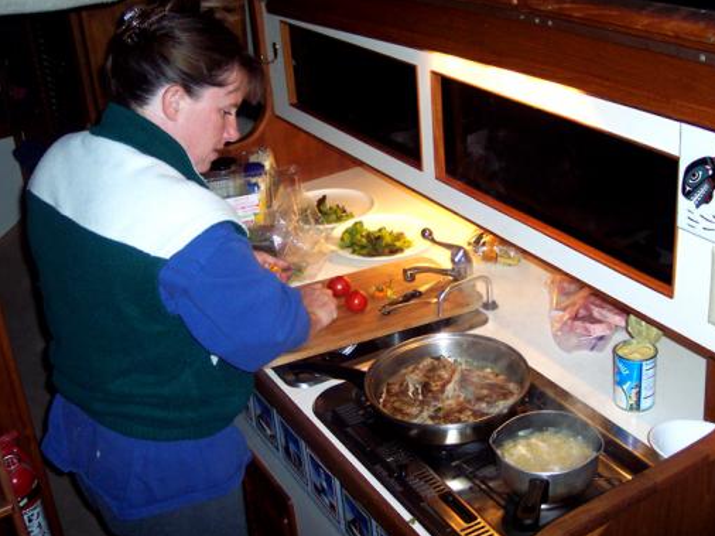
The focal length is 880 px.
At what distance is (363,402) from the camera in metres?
1.75

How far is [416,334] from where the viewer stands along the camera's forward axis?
1.99 metres

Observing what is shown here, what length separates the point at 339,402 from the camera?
1769mm

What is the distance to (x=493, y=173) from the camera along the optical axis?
170cm

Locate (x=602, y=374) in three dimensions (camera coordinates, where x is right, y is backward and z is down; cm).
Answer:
(50, -178, 22)

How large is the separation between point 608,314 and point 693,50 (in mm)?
876

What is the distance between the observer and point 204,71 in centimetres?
159

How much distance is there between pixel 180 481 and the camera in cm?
174

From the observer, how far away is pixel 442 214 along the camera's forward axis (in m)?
2.58

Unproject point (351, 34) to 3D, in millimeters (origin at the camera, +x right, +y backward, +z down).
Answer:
(-15, -2051, -544)

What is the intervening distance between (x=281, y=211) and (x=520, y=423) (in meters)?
1.16

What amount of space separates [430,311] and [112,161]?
0.81 m

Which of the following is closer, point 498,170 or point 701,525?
point 701,525

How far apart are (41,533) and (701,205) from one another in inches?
79.0

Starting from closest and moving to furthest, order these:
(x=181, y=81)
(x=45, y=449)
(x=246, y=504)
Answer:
1. (x=181, y=81)
2. (x=45, y=449)
3. (x=246, y=504)

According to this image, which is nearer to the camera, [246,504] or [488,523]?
[488,523]

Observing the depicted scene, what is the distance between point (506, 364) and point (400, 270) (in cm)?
54

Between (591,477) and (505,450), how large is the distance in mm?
165

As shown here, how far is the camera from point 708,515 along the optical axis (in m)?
1.32

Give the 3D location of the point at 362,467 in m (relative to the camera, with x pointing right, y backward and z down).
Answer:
(0.01, -1.57, 0.36)

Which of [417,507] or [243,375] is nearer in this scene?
[417,507]

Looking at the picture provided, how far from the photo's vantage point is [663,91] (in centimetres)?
115

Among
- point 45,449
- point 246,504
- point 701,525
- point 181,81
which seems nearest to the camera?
point 701,525
